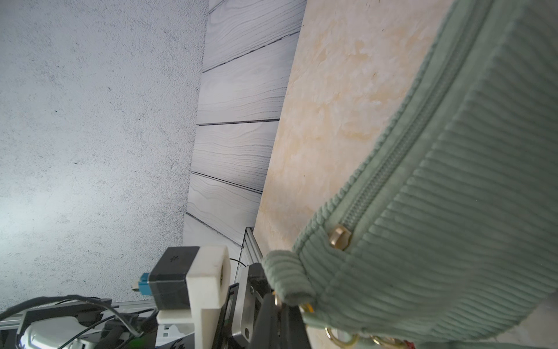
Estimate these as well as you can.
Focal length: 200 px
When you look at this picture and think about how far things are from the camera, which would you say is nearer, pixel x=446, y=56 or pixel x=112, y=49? pixel x=446, y=56
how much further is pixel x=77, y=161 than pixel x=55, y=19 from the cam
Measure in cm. ~9.4 cm
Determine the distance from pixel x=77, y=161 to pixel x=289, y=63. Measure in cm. ~60.0 cm
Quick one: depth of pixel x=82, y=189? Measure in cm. ~51.5 cm
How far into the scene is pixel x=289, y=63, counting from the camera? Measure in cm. ~54.6 cm
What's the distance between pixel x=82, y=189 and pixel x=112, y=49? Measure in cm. ~33.4 cm
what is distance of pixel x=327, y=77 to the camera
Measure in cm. ~36.4 cm
